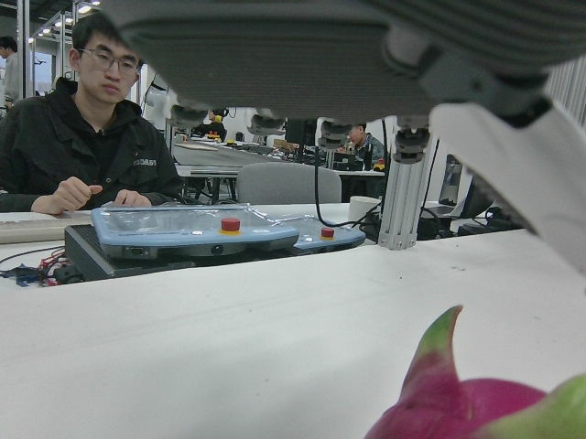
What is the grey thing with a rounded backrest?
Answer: Chair
The point at (32, 141) and the seated person seen at (82, 137): distance? (Unit: mm)
Answer: 128
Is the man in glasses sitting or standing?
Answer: Sitting
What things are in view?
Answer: A pink fruit with green tips, a white table, pale blue panels with red buttons, a grey chair, cables, and people in a workspace.
Which is farther out, the point at (32, 141) or the point at (236, 326)?
Answer: point at (32, 141)
Estimate the camera's range to the point at (170, 22). (Unit: mm)
Answer: 88
Tell me if the seated person seen at (82, 137) is farther away than the point at (559, 108).
Answer: Yes
